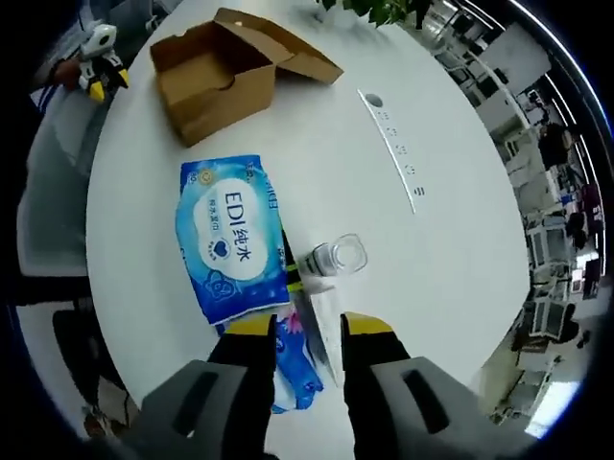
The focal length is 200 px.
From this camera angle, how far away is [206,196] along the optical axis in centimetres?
19.6

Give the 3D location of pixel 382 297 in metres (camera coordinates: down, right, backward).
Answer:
(0.102, 0.106, -0.263)

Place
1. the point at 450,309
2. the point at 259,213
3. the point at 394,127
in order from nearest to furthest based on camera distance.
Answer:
the point at 259,213
the point at 450,309
the point at 394,127

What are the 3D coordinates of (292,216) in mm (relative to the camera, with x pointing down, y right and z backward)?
(-14, -21, -263)

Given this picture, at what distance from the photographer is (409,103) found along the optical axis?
0.373 m

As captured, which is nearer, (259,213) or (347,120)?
(259,213)

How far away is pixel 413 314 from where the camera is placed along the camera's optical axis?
266 mm

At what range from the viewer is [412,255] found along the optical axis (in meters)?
0.286

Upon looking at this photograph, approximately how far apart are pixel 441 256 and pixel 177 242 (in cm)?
41.6

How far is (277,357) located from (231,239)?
0.427 feet

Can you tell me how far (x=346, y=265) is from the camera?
0.139 m

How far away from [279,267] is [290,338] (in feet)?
0.254

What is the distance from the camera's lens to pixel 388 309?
260mm

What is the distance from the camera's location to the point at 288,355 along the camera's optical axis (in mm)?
173

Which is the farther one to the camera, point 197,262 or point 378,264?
point 378,264

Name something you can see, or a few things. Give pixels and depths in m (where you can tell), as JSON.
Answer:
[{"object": "clear glass cup", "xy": [338, 256]}, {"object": "box", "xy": [206, 81], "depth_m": 0.280}]

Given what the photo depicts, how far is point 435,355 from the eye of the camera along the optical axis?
0.845 ft

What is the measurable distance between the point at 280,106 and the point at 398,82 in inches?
13.46
